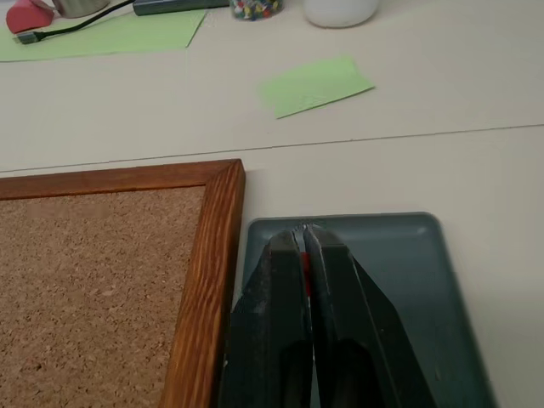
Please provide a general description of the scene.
A pale work surface is seen from above, with a wood-framed cork board on the left and a dark grey, tray-like object on the right beneath the dark jaws of a gripper. A light green piece of paper lies farther back. Along the top edge are a larger green sheet, a black cable and several partly visible objects, including a container of multicoloured items.
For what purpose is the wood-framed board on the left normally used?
Pinning up notes and papers.
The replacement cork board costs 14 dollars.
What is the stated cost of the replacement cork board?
The replacement cork board costs 14 dollars.
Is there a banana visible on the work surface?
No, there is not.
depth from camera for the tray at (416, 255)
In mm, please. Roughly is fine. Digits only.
157
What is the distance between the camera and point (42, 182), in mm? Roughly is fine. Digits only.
211
